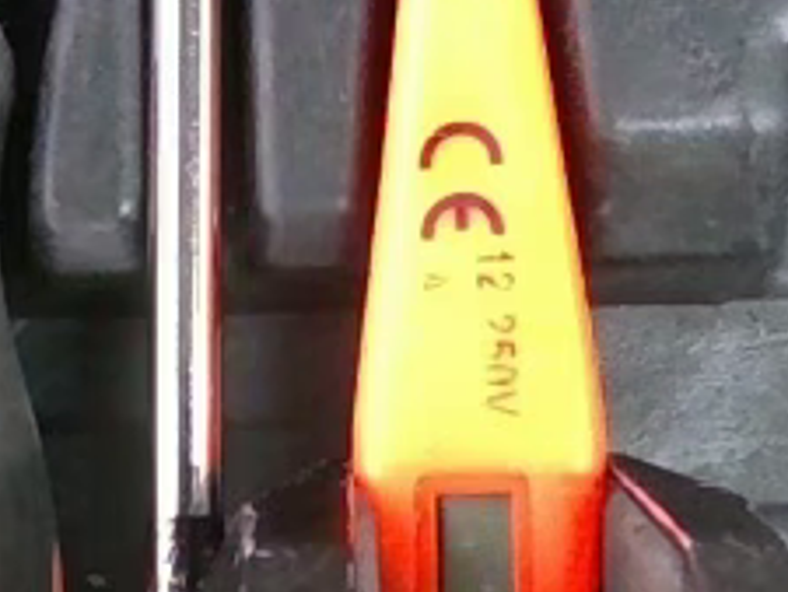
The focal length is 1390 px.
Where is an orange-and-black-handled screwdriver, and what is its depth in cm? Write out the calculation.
Pixel: (481, 439)
Opposite edges: (354, 438), (603, 432)
Apparent size = √((603 - 354)² + (438 - 432)²) = 249 px
True size ≈ 1.6 cm
Depth = focal length · true size / apparent size = 1390 · 1.6 / 249 = 8.9 cm
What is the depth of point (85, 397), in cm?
10.8
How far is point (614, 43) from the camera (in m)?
0.097
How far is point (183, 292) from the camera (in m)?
0.098
